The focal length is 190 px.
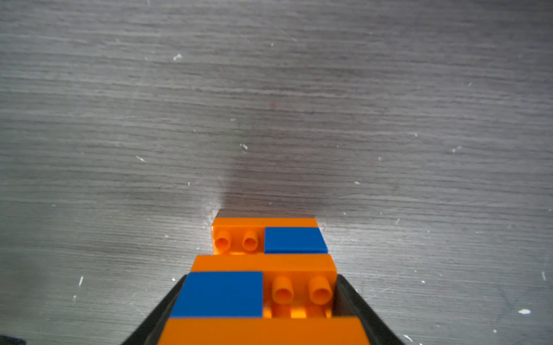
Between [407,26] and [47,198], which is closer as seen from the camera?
[407,26]

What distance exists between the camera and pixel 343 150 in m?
0.108

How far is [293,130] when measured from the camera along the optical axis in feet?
0.347

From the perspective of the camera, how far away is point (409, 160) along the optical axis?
0.354ft

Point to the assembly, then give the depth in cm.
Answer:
(263, 266), 7.9 cm

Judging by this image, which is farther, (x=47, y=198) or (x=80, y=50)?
(x=47, y=198)

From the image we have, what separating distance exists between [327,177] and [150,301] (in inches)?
6.07

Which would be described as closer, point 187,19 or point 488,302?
point 187,19

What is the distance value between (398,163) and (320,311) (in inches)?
3.25

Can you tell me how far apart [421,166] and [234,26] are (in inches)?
4.74

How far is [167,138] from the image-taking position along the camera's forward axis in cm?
11.0

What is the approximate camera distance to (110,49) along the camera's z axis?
0.098m

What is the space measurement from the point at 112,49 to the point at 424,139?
168 millimetres

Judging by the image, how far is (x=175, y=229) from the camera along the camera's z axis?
0.415 feet

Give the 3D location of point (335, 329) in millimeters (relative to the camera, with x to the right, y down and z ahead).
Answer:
(19, 42, 56)

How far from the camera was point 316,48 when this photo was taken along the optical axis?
9.4cm

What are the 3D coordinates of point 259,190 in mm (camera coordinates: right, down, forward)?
(-6, 9, 116)

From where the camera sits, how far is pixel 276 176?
0.372ft
